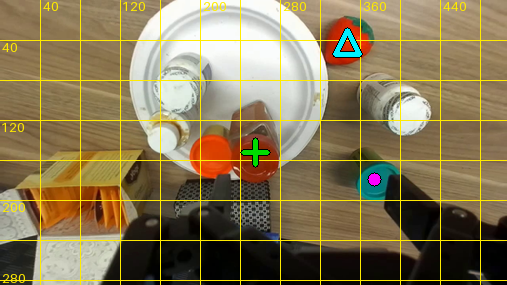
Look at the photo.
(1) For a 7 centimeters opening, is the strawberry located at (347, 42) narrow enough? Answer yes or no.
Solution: Yes.
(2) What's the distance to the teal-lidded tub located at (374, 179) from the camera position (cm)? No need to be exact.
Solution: 34 centimeters.
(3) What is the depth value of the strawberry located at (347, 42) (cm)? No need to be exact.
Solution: 28 centimeters.
